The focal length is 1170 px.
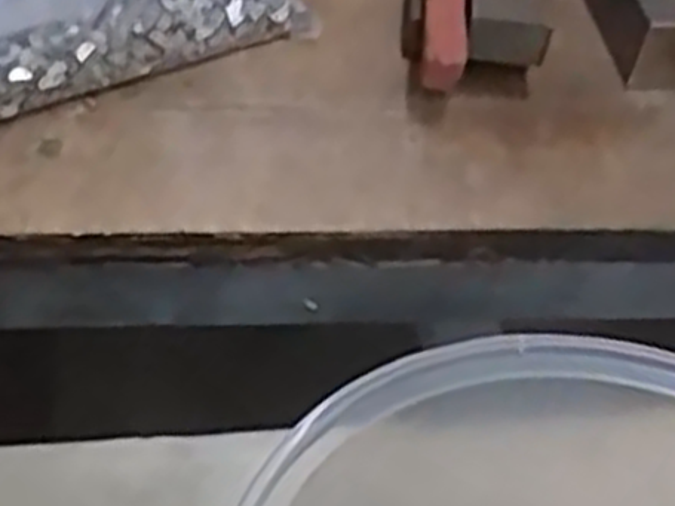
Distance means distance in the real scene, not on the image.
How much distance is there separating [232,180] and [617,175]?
0.368ft

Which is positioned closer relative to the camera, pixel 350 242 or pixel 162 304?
pixel 350 242

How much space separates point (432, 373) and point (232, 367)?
0.17m

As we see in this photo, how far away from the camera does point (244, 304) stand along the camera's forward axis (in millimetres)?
370

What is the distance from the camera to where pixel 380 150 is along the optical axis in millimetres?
349

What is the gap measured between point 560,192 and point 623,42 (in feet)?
0.24

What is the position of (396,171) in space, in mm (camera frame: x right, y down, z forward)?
(17, -24, 343)

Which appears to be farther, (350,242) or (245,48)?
(245,48)

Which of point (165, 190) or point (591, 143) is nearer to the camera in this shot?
point (165, 190)

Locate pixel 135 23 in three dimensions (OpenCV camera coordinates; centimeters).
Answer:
(-6.0, -6.8, 34.6)

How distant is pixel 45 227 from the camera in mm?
310

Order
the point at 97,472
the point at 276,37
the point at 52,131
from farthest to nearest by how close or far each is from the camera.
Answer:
the point at 276,37
the point at 52,131
the point at 97,472

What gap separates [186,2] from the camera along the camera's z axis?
352 millimetres

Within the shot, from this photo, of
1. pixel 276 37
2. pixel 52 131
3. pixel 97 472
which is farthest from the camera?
pixel 276 37

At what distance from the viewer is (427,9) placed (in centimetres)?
35.4

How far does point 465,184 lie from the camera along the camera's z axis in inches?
13.50

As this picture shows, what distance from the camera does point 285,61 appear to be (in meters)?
0.37

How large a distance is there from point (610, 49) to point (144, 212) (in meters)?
0.17

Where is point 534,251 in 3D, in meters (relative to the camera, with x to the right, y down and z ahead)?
(0.055, 0.000, 0.337)

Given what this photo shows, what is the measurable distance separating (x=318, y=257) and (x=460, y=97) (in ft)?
0.24

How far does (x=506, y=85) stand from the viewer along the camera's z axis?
0.37 meters

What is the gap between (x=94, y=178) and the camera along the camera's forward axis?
12.67 inches

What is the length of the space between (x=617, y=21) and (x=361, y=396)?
0.20 metres
